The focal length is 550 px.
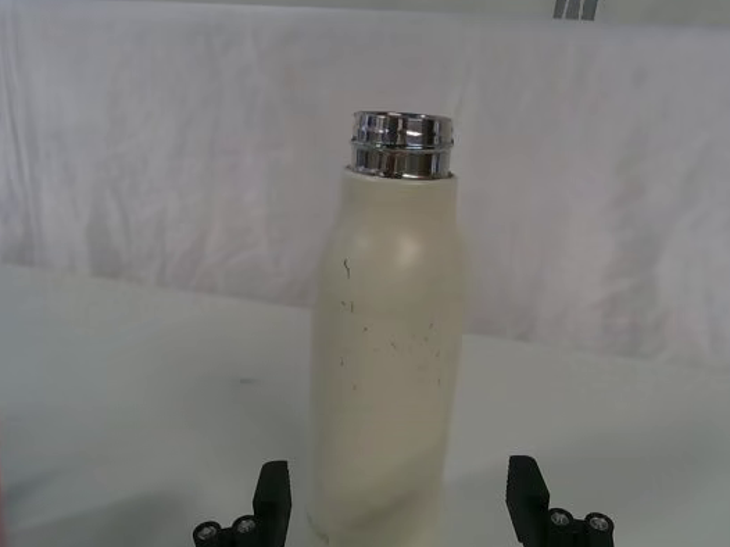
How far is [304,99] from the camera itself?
59.3 cm

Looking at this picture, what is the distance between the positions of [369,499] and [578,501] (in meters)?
0.174

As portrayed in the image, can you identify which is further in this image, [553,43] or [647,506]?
[553,43]

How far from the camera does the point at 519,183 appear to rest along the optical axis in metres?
0.564

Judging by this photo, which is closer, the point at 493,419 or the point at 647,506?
the point at 647,506

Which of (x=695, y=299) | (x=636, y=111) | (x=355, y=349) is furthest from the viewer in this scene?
(x=695, y=299)

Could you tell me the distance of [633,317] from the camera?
1.905 feet

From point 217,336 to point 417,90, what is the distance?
0.316m

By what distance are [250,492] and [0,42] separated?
2.087 ft

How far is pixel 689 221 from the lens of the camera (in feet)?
1.771

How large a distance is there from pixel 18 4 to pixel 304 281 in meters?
0.455

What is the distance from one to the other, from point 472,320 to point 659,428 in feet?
0.796

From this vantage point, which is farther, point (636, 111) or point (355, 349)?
point (636, 111)

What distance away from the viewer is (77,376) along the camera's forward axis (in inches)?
17.50

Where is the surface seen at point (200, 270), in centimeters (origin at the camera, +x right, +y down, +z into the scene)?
(-20.6, -0.4, 69.1)

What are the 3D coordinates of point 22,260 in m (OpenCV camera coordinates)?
(-0.464, -0.017, 0.749)

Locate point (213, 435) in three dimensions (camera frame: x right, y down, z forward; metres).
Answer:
(-0.107, 0.114, 0.381)

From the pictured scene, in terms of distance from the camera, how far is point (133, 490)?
32.4 cm

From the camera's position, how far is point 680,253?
0.550 meters

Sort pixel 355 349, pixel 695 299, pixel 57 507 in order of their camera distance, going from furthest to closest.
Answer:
1. pixel 695 299
2. pixel 57 507
3. pixel 355 349

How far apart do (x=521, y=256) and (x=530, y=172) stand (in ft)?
0.291

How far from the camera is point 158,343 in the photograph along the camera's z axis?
20.05 inches

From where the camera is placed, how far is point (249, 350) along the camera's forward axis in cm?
50.8
